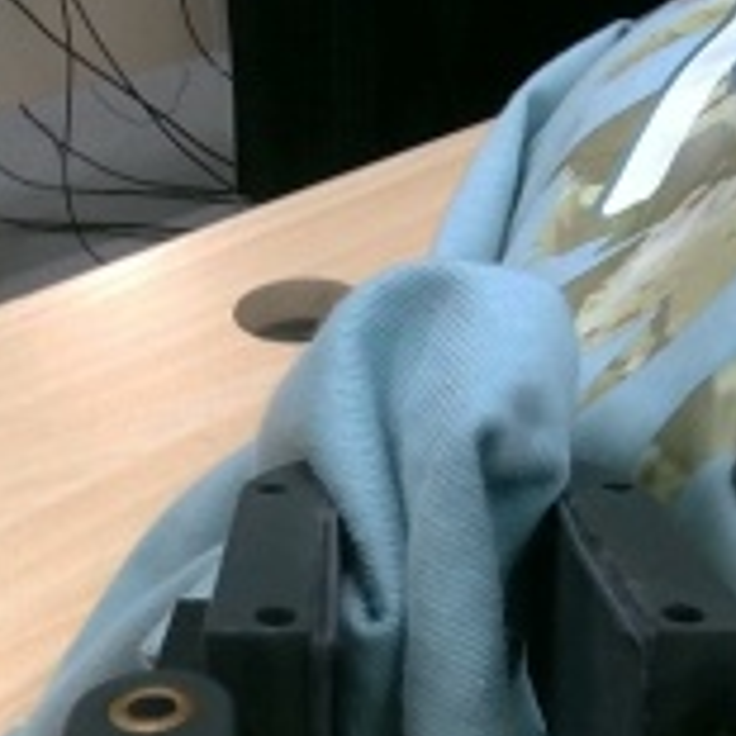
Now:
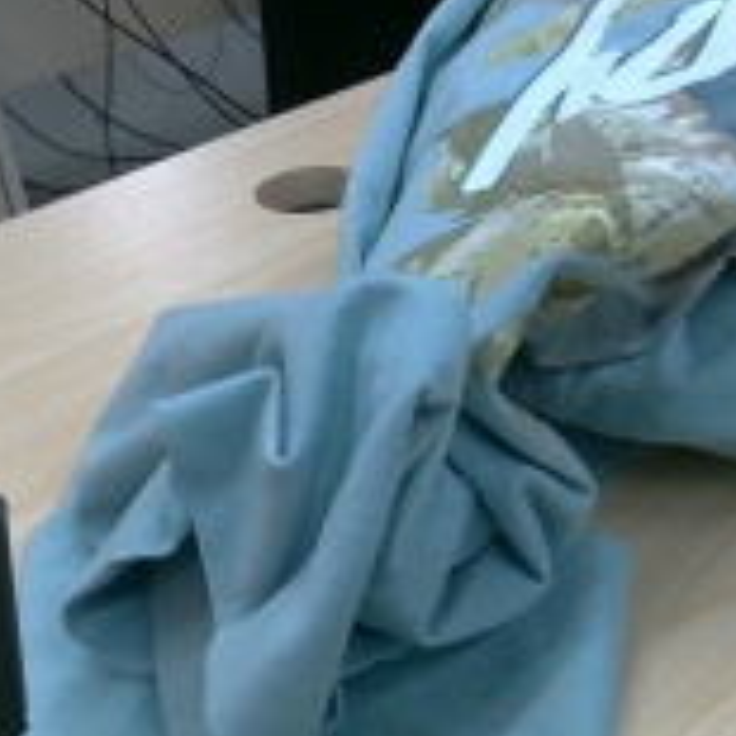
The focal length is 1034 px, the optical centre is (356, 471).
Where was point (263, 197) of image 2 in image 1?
[244, 316]
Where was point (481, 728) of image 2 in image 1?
out of view
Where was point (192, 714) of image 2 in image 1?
out of view
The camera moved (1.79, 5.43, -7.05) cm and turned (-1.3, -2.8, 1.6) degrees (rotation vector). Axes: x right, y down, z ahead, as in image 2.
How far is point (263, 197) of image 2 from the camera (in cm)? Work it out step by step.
Same point in image 1: (244, 316)
Lens distortion: small
Corrected for the turn = (244, 316) rotated by (1.3, 2.8, -1.6) degrees = (290, 295)
Shift in y = 295 - 197 = 98 px
Pixels from centre = 295 - 471 = -176 px
Depth = (focal length * move down - pixels from centre * move ahead) / shift = (1034 * 5.43 - (-176) * (-7.05)) / 98 = (5614.62 - 1240.8) / 98 = 4373.82 / 98 = 44.6 cm
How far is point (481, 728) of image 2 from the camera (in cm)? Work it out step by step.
Same point in image 1: out of view, so can't triangulate
Estimated depth: about 20.8 cm
